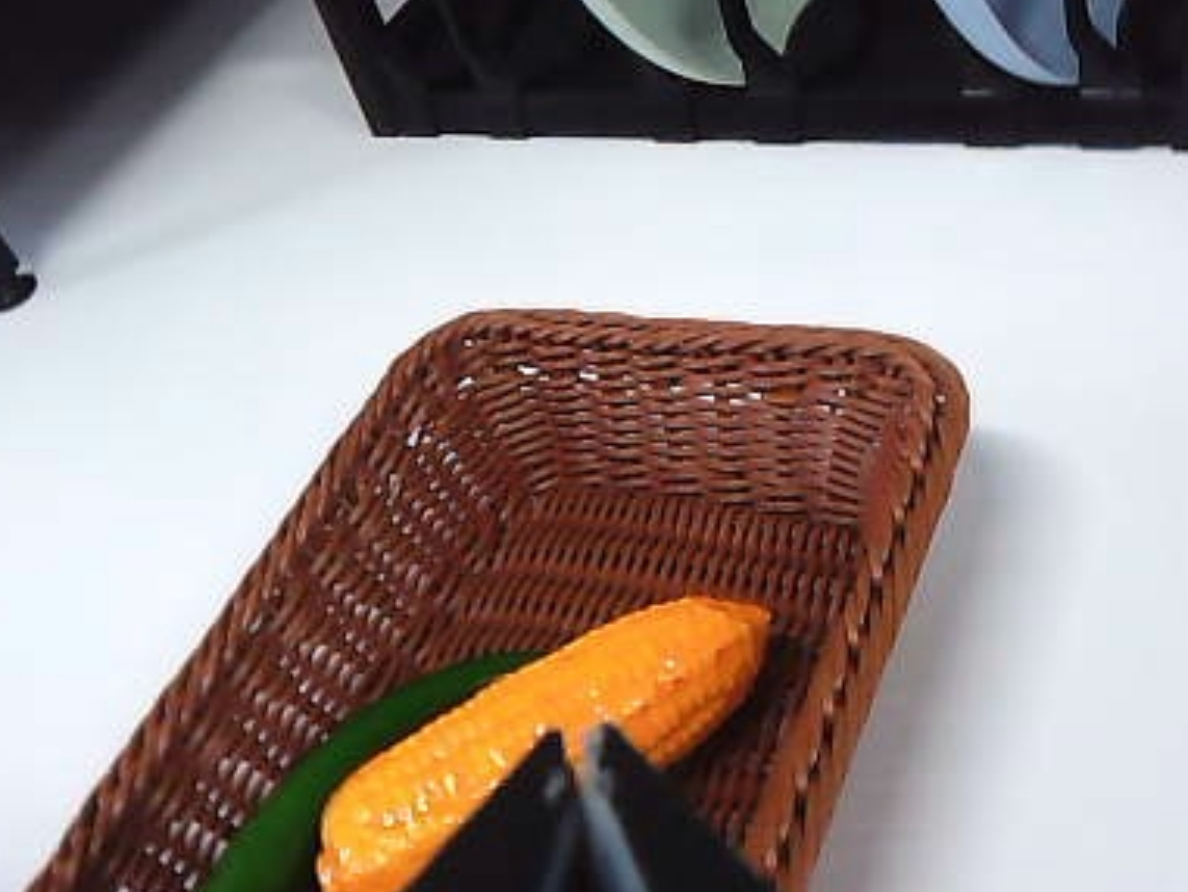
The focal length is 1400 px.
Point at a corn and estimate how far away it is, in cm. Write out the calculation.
Position in the image: (659, 672)
Endpoints: (321, 850), (768, 628)
Apparent size = √((768 - 321)² + (850 - 628)²) = 499 px
True size ≈ 13.3 cm
Distance from the camera = focal length × true size / apparent size = 1400 × 13.3 / 499 = 37.3 cm
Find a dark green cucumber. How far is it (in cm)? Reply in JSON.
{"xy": [263, 871], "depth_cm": 37.1}
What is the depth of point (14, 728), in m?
0.498
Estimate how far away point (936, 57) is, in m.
0.606
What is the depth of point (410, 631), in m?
0.456
